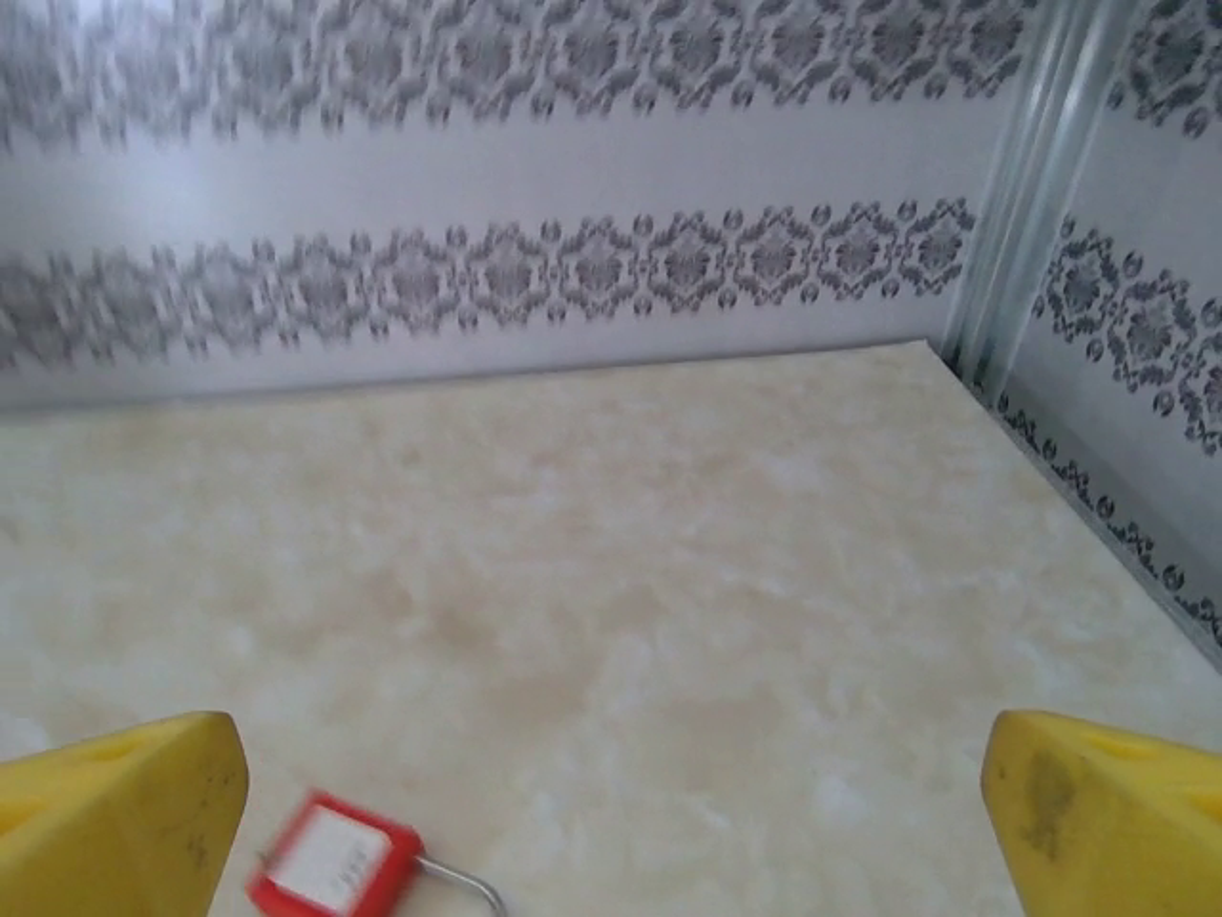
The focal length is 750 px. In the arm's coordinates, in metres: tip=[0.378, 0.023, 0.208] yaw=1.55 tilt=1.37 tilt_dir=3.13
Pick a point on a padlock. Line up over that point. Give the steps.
Padlock: pixel (335, 856)
Going straight down, the gripper lands: below the image
Gap right in the image ≈ -0.102 m
Gap up in the image ≈ 0.070 m
Image right, in the arm's axes = (cos(yaw), sin(yaw)) = (cos(1.55), sin(1.55)) = (0.021, 1.000)
Image up, in the arm's axes = (-sin(yaw), cos(yaw)) = (-1.000, 0.021)
Move = gap right × image right + gap up × image up = -0.102 × (0.021, 1.000) + 0.070 × (-1.000, 0.021) = (-0.072, -0.101) m
Target = tip + move = (0.378, 0.023) + (-0.072, -0.101) = (0.306, -0.078) m
Distance to move = √((-0.072)² + (-0.101)²) = 0.124 m
Already lined up (within 0.02 m)? 0.124 ≥ 0.02, so no
